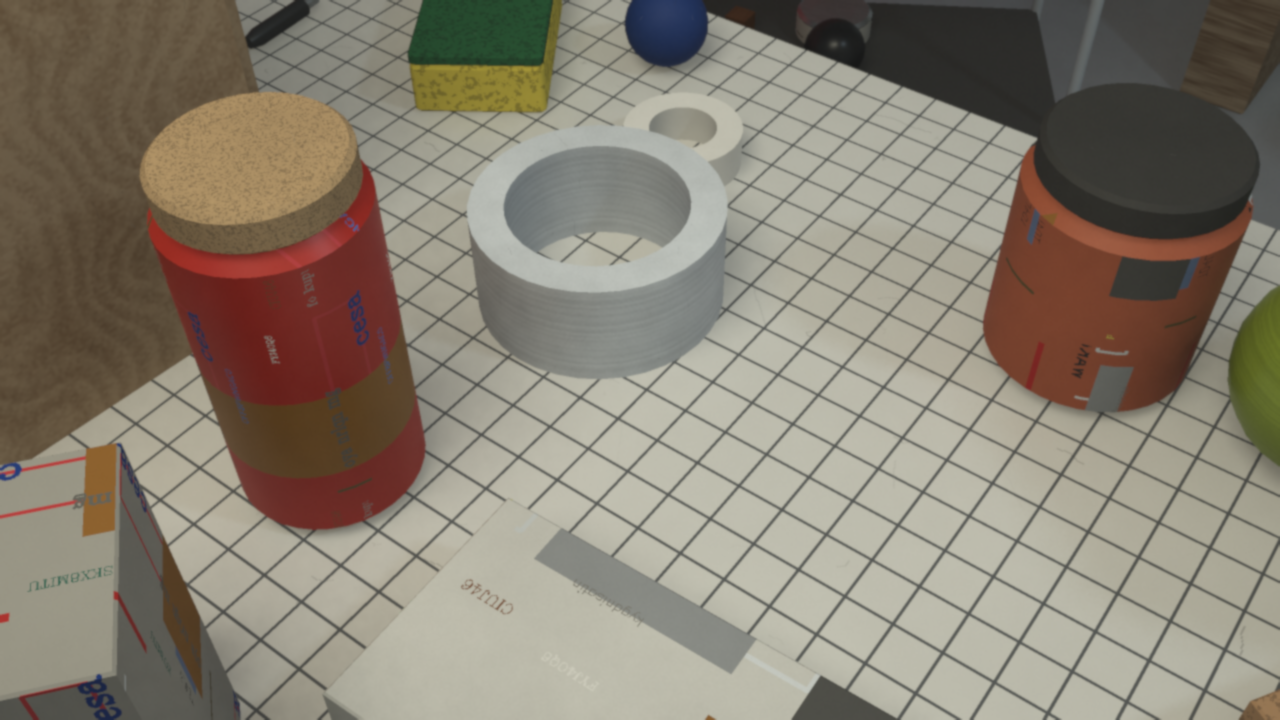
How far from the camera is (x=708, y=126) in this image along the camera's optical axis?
24.72 inches

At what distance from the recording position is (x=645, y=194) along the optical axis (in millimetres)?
572

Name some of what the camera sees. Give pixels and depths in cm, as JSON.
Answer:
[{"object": "plug", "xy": [279, 22], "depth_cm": 70.2}]

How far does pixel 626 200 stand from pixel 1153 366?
228 millimetres

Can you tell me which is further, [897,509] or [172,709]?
[897,509]

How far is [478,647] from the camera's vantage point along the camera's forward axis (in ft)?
1.31

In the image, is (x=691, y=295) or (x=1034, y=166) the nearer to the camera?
(x=1034, y=166)

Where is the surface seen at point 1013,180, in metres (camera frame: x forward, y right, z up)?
(0.617, 0.175, 0.084)

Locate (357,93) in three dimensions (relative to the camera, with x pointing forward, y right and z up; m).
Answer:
(0.671, -0.144, 0.136)

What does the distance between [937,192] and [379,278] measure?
0.30m

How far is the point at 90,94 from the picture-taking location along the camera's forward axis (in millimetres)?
450

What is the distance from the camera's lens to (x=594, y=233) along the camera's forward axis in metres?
0.59

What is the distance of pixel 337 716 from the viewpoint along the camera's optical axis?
397mm

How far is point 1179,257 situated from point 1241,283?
0.446 feet

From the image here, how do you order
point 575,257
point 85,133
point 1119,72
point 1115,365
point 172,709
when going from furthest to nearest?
point 1119,72 → point 575,257 → point 1115,365 → point 85,133 → point 172,709

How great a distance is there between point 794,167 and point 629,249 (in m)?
0.10

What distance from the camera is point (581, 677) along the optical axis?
0.39 m

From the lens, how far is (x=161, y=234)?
0.39m
